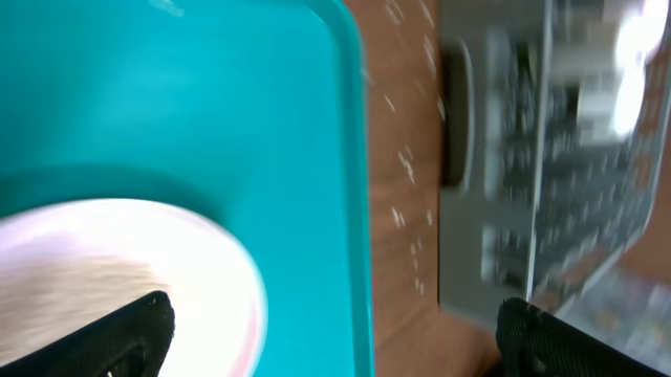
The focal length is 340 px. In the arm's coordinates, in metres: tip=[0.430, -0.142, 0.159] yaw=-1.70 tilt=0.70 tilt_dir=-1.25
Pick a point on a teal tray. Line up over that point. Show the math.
Teal tray: pixel (182, 101)
Spot straight below the gripper: (185, 204)
Offset right in the image: about 0.002 m
Offset up in the image: about 0.067 m
Image right, in the arm's axes = (cos(yaw), sin(yaw)) = (cos(-1.70), sin(-1.70)) = (-0.129, -0.992)
Image up, in the arm's axes = (-sin(yaw), cos(yaw)) = (0.992, -0.129)
Move = offset right * image right + offset up * image up = 0.002 * (-0.129, -0.992) + 0.067 * (0.992, -0.129) = (0.066, -0.011) m
New position = tip + move = (0.430, -0.142) + (0.066, -0.011) = (0.496, -0.153) m
Length of the move = sqrt(0.066^2 + (-0.011)^2) = 0.067 m
Already lined up (within 0.02 m)? 0.067 >= 0.02, so no
